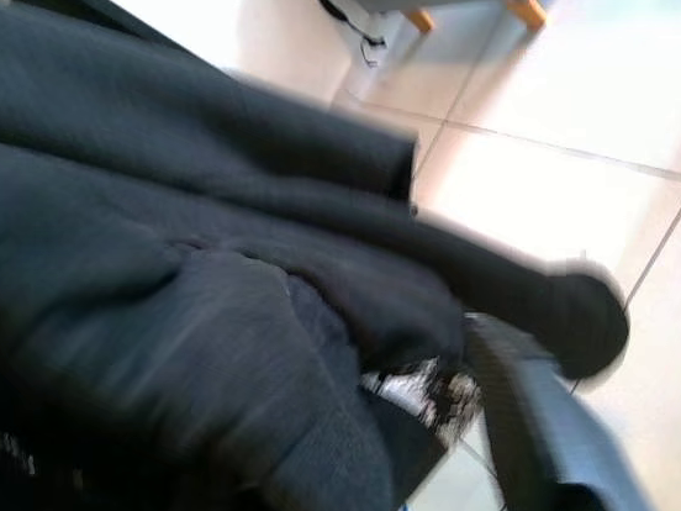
**Give me the depth of the surface at (508, 63). Roughly is fine. Spell it out.**
Forty-two inches

**Give me the direct distance from the surface at (542, 140) to the surface at (597, 66). Roughly is fine. Spell it out.**
Six inches

**From the camera, how far is the surface at (542, 140)? Roughly is fine. Spell it out.**
Thirty-seven inches

**Please compute the straight-line distance between the surface at (581, 228) and the surface at (637, 182). Roughly is fine. Spell it out.**
Four inches

**what's the real distance the surface at (508, 63) to the surface at (616, 125)
Roughly is fine. Spell it out.**
Twelve inches

**The surface at (581, 228) is how far from the camera? Roughly is fine. Spell it out.**
Thirty-three inches

**Work out how far the surface at (597, 66) is from the camera's viewpoint. Roughly is fine. Spell it out.**
Thirty-six inches

